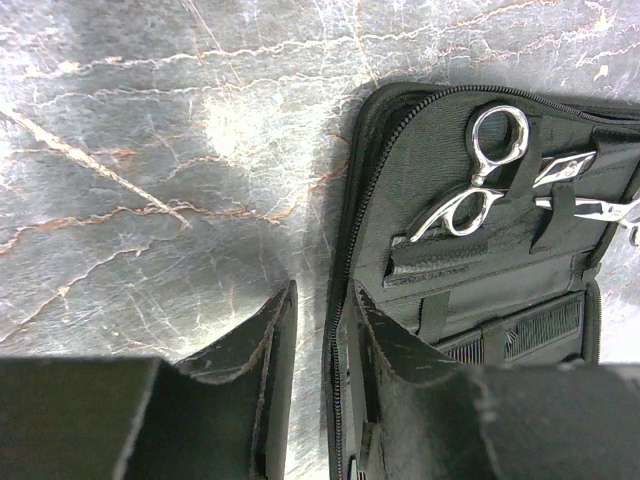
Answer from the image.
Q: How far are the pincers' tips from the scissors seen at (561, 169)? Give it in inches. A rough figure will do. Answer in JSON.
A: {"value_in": 5}
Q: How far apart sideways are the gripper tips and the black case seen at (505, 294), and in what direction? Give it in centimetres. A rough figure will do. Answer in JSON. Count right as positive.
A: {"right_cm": 11}
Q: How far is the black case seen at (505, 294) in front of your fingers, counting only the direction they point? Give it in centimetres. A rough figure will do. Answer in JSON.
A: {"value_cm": 4}
